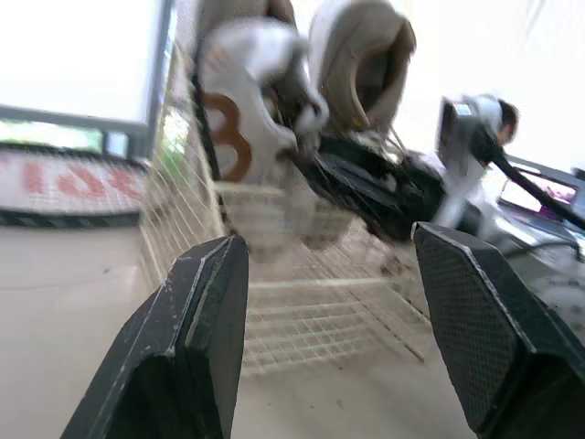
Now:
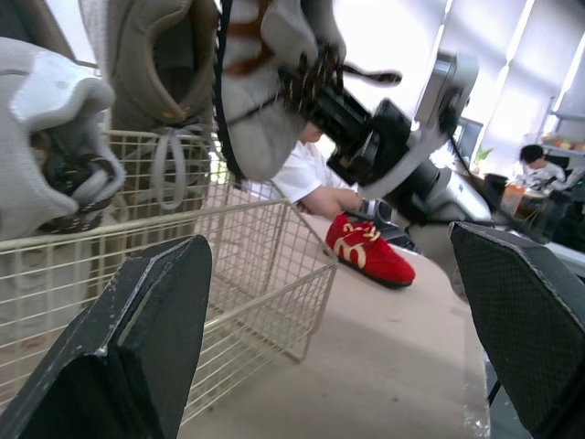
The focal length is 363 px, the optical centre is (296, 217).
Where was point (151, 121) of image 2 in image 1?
[343, 126]
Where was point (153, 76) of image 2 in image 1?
[352, 90]
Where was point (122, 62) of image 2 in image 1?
[332, 79]
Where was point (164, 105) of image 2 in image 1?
[356, 114]
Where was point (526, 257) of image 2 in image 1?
on the gripper
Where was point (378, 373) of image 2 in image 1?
hidden
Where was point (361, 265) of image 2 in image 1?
hidden
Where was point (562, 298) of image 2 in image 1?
on the gripper
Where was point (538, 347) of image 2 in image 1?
on the gripper
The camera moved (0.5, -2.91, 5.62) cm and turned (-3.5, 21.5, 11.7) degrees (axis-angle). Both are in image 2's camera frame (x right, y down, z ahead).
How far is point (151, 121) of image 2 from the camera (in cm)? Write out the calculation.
Match in image 1: (343, 126)
Lens distortion: small
With the camera's turn undone = (343, 126) rotated by (3.5, -21.5, -11.7) degrees = (182, 105)
Disparity in x = 182 - 151 = 31 px
Pixels from centre = 182 - 296 = -114 px
Depth = (focal length × move right - pixels from centre × move ahead) / disparity = (363 × 0.5 - (-114) × 5.62) / 31 = (181.5 - (-640.68)) / 31 = 822.18 / 31 = 26.5 cm
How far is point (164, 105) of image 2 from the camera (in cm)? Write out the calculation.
Match in image 1: (356, 114)
Lens distortion: small
With the camera's turn undone = (356, 114) rotated by (3.5, -21.5, -11.7) degrees = (193, 91)
Disparity in x = 193 - 164 = 29 px
Pixels from centre = 193 - 296 = -103 px
Depth = (focal length × move right - pixels from centre × move ahead) / disparity = (363 × 0.5 - (-103) × 5.62) / 29 = (181.5 - (-578.86)) / 29 = 760.36 / 29 = 26.2 cm
